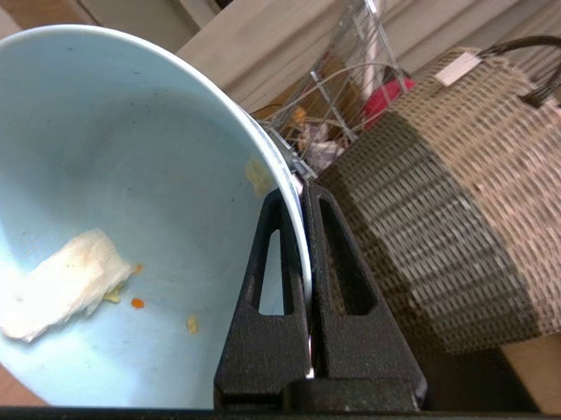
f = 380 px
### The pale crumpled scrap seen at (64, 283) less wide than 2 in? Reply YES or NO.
YES

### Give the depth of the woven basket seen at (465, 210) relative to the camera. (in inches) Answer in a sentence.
The z-distance from the camera to the woven basket seen at (465, 210) is 17.8 in.

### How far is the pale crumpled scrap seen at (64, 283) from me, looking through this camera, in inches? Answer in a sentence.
The distance from the camera to the pale crumpled scrap seen at (64, 283) is 5.4 in.

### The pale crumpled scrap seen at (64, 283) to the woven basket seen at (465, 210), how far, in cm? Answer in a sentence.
The estimated distance from the woven basket seen at (465, 210) to the pale crumpled scrap seen at (64, 283) is 44.6 cm.

